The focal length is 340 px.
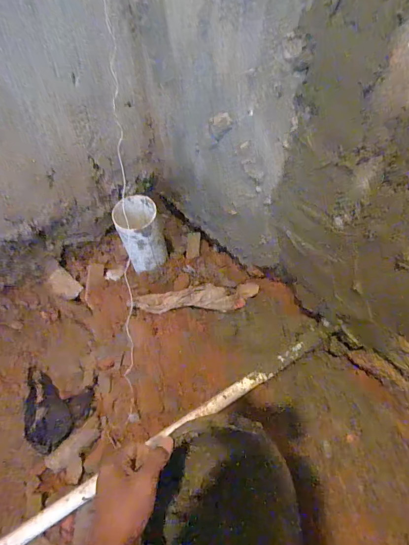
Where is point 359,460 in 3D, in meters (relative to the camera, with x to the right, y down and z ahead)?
(0.274, 0.332, 0.606)

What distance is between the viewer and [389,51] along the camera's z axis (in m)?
0.341

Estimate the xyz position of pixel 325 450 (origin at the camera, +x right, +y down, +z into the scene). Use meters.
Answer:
(0.218, 0.321, 0.620)

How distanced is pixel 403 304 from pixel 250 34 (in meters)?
0.430

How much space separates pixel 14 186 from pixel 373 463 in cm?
83.8

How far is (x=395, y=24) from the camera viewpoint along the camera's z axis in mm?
325

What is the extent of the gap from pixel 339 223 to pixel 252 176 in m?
0.174

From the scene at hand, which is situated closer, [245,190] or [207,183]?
[245,190]

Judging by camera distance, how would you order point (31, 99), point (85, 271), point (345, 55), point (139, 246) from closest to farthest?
1. point (345, 55)
2. point (31, 99)
3. point (139, 246)
4. point (85, 271)

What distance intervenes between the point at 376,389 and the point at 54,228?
753mm

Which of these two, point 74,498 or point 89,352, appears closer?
point 74,498

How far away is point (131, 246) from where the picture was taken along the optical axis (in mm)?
725

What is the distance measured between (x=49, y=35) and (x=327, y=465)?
87.1 centimetres

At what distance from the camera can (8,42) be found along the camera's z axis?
525 mm

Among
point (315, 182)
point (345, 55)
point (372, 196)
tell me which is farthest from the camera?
point (315, 182)

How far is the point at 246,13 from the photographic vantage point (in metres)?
0.442

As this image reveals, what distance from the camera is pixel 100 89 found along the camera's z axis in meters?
0.674

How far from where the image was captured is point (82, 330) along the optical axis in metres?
0.796

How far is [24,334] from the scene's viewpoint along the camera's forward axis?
2.573 ft

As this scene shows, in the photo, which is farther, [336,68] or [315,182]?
[315,182]

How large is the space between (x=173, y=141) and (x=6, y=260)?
0.446m

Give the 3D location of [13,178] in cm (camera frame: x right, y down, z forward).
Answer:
(-36.8, -18.1, 66.1)

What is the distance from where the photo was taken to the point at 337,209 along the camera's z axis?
0.494 metres
